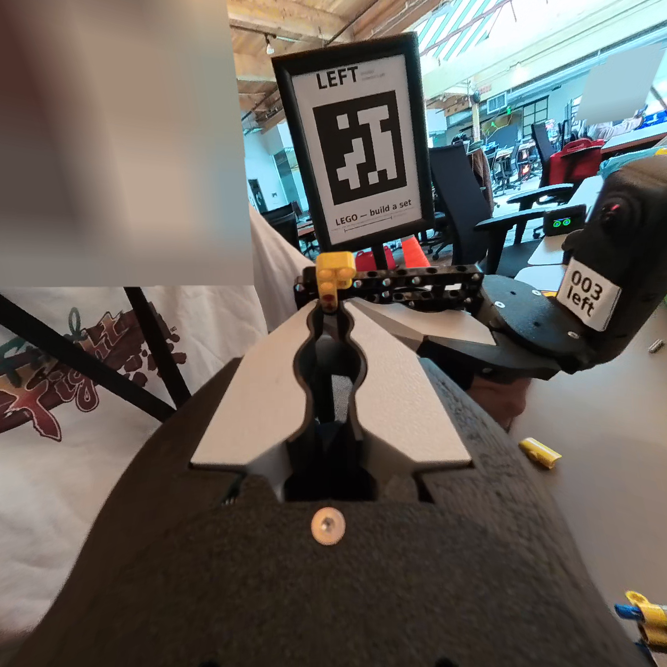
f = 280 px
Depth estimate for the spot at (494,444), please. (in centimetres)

Somewhere near 6.7 cm.

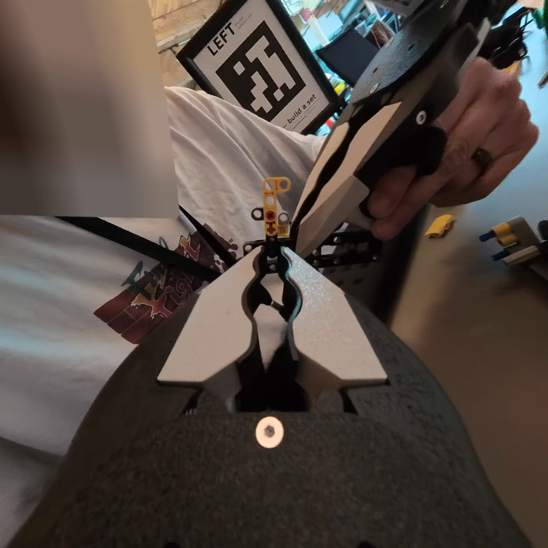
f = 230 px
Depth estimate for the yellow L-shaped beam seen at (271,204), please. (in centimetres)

Somewhere near 13.3 cm.

